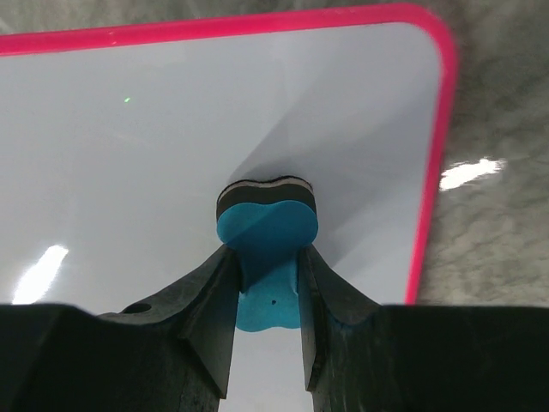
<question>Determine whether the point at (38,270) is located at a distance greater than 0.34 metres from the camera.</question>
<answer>no</answer>
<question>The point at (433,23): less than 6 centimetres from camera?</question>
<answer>no</answer>
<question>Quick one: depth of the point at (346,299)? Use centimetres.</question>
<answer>roughly 8.2 centimetres</answer>
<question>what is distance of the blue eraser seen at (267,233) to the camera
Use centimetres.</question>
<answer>roughly 12.8 centimetres</answer>
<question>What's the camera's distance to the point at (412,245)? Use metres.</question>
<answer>roughly 0.170 metres</answer>
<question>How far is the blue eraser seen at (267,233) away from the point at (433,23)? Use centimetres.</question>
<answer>roughly 10.1 centimetres</answer>
